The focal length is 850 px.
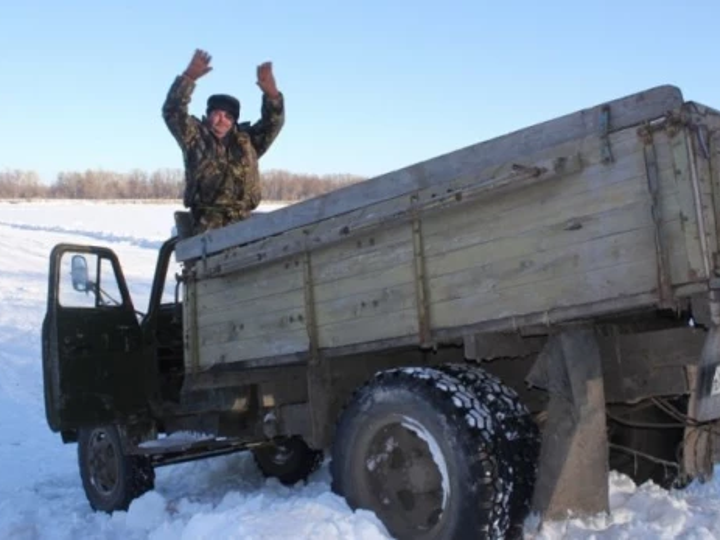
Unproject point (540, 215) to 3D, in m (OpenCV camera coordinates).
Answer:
(0.75, -0.23, 3.52)

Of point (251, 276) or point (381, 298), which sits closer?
point (381, 298)

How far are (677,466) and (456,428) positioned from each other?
1.72 m

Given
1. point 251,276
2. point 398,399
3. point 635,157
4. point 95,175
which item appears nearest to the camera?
point 635,157

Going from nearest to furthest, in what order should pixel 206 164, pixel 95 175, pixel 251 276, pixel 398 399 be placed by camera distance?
pixel 398 399 < pixel 251 276 < pixel 206 164 < pixel 95 175

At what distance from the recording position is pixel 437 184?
390 cm

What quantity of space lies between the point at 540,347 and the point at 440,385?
59cm

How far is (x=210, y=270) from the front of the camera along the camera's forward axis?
5274mm

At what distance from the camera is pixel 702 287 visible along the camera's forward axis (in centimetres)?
304

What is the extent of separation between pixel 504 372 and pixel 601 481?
995 mm

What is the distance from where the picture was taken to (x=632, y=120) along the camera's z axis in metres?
3.23

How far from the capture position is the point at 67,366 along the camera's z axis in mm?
5809

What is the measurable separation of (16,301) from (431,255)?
14555 mm

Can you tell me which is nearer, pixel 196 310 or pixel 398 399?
pixel 398 399

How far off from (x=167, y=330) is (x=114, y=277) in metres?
0.56

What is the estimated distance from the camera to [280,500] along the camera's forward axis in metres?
4.54

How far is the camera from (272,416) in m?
5.18

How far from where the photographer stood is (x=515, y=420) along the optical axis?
3.78 metres

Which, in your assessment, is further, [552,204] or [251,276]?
[251,276]

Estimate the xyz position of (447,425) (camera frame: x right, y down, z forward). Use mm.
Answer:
(378, 676, 3693)

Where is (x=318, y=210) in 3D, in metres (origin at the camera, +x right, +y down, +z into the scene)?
(-0.22, -0.31, 4.51)

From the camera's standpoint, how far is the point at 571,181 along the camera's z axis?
3398mm

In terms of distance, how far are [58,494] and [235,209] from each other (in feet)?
8.64
